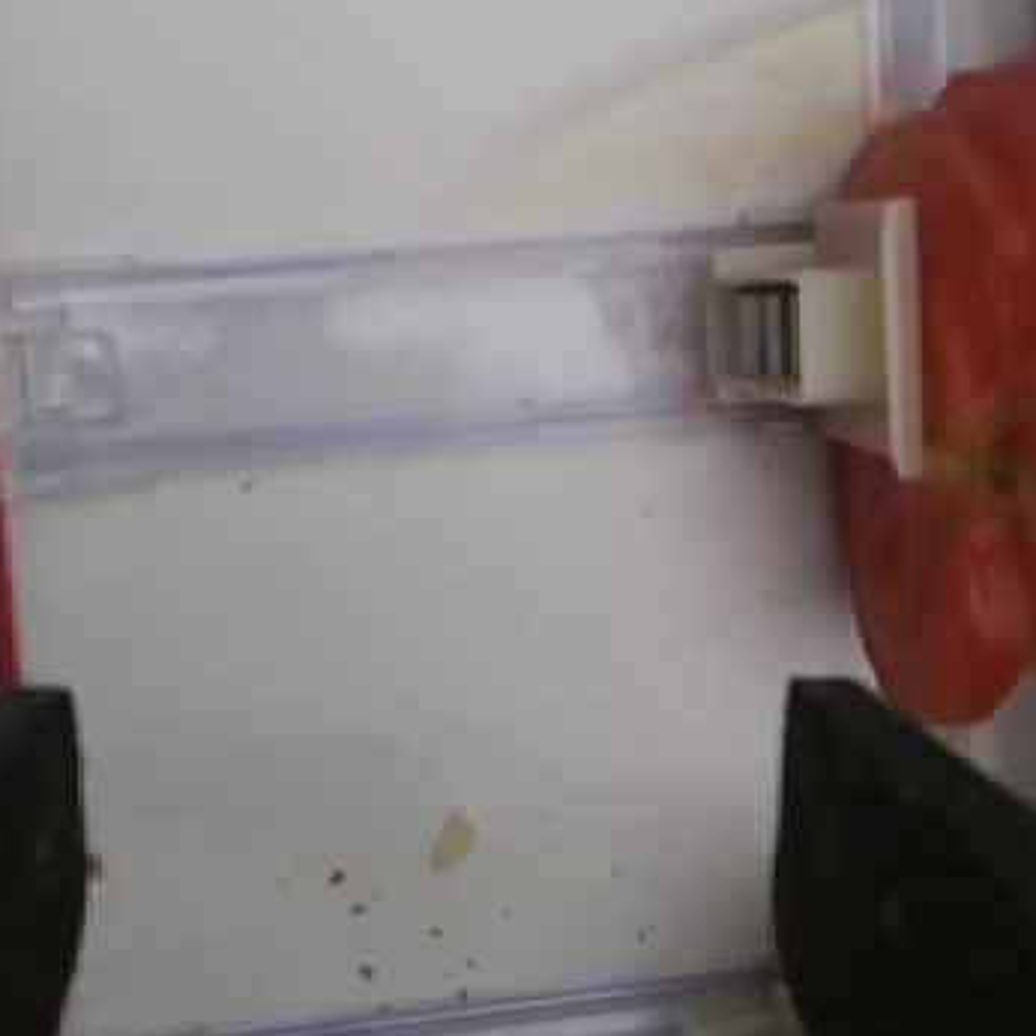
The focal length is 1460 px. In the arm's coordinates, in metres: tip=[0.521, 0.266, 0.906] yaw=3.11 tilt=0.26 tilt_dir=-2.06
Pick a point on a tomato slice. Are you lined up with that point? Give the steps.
Tomato slice: pixel (1013, 561)
Where the gripper would land: (331, 499)
Error right in the image: about 0.094 m
Error up in the image: about -0.002 m
Image right, in the arm's axes = (cos(yaw), sin(yaw)) = (cos(3.11), sin(3.11)) = (-1.000, 0.032)
Image up, in the arm's axes = (-sin(yaw), cos(yaw)) = (-0.032, -1.000)
Move = error right * image right + error up * image up = 0.094 * (-1.000, 0.032) + (-0.002) * (-0.032, -1.000) = (-0.094, 0.005) m
Goal = tip + move = (0.521, 0.266) + (-0.094, 0.005) = (0.427, 0.271) m
Distance to move = sqrt((-0.094)^2 + 0.005^2) = 0.094 m
Lined up (within 0.02 m)? 0.094 >= 0.02, so no
